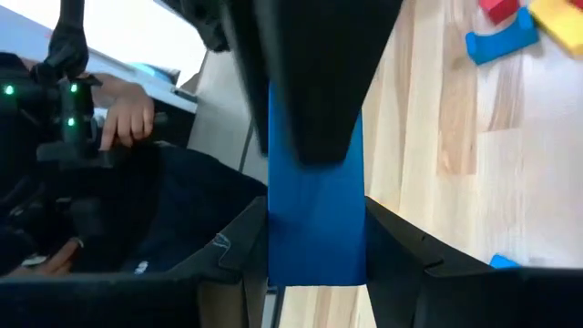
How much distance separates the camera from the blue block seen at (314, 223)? Estimated at 8.8 centimeters.
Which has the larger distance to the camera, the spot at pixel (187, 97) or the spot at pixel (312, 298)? Looks like the spot at pixel (187, 97).
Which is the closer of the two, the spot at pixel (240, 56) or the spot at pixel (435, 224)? That's the spot at pixel (240, 56).
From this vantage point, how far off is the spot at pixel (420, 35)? It's about 43.2 centimeters away.
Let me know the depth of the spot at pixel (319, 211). I'd say 8.9 centimeters.
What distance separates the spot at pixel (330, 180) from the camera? I'd estimate 9.0 centimeters.
